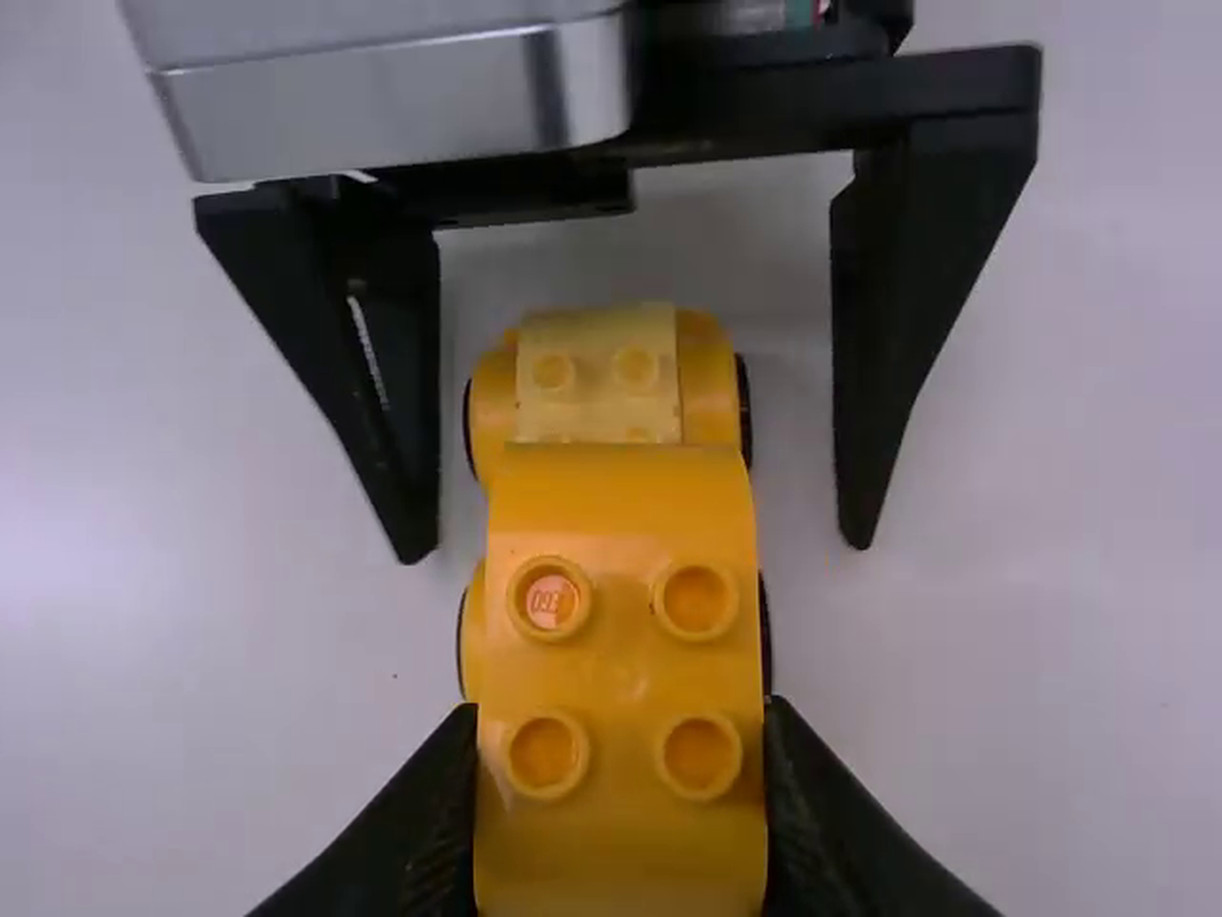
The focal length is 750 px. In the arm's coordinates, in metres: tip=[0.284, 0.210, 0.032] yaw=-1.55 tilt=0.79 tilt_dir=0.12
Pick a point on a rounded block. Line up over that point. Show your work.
Rounded block: at (621, 648)
Where the gripper would land: (618, 742)
Error right in the picture ≈ 0.002 m
Error up in the picture ≈ 0.010 m
Picture right, in the arm's axes = (cos(yaw), sin(yaw)) = (cos(-1.55), sin(-1.55)) = (0.021, -1.000)
Picture up, in the arm's axes = (-sin(yaw), cos(yaw)) = (1.000, 0.021)
Move = error right × picture right + error up × picture up = 0.002 × (0.021, -1.000) + 0.010 × (1.000, 0.021) = (0.010, -0.002) m
New position = tip + move = (0.284, 0.210) + (0.010, -0.002) = (0.294, 0.208) m
Length of the move = √(0.010² + (-0.002)²) = 0.010 m
Lined up to begin with (within 0.02 m)? 0.010 < 0.02, so yes
